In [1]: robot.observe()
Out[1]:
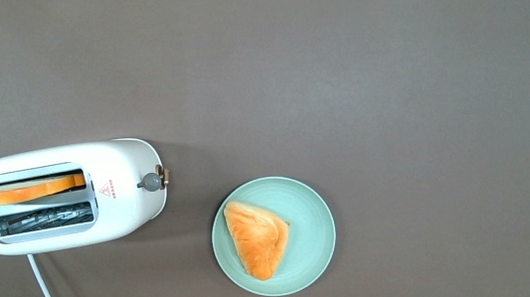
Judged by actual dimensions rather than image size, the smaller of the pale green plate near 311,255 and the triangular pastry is the triangular pastry.
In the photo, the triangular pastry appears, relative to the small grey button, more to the right.
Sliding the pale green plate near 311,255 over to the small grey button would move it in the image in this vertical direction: up.
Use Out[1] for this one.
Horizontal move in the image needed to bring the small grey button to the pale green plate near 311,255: right.
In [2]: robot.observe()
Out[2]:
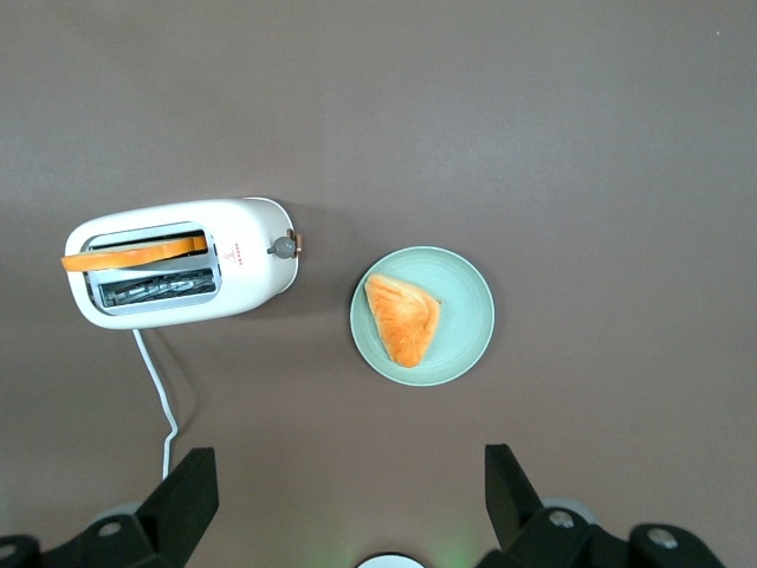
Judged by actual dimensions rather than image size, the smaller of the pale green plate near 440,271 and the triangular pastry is the triangular pastry.
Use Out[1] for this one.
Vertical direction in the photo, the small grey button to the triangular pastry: down.
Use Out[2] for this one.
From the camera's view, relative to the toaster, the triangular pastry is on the right.
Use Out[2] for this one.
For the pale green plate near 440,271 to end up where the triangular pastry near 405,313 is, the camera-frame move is 49mm to the left, 56mm down and 31mm back.
